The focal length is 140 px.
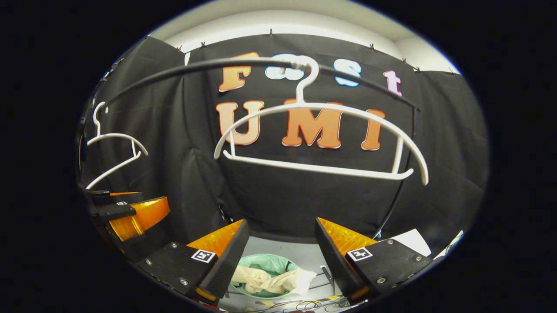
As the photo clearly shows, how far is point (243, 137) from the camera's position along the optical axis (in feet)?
2.765

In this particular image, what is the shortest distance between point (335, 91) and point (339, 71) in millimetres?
645

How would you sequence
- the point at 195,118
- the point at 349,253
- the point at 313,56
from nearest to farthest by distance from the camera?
the point at 349,253, the point at 313,56, the point at 195,118

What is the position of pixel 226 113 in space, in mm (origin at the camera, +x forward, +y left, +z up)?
(799, 340, 336)

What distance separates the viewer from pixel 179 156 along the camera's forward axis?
0.781m

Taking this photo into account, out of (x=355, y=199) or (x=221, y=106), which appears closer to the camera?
(x=221, y=106)

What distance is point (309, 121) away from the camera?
2.503ft

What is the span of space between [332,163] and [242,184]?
66.0 cm

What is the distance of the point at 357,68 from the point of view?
61.1 centimetres

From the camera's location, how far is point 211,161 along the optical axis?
1.001m

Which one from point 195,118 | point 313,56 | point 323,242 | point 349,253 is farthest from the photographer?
point 195,118

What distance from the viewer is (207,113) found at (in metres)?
0.861

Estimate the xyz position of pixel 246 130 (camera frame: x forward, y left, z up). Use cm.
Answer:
(82.5, 20.1, 20.2)

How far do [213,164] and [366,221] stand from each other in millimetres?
1490

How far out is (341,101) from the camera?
2.322 ft

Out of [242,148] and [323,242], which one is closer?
[323,242]

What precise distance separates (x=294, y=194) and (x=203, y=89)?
3.606 feet

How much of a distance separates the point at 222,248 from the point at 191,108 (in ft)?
3.505

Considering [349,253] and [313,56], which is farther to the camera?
[313,56]

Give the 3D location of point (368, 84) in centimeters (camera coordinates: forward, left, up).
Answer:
(19.1, -17.3, 16.5)

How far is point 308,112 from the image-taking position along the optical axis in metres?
0.744

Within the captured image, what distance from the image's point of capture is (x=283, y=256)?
942 millimetres

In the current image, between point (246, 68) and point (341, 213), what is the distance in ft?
4.589
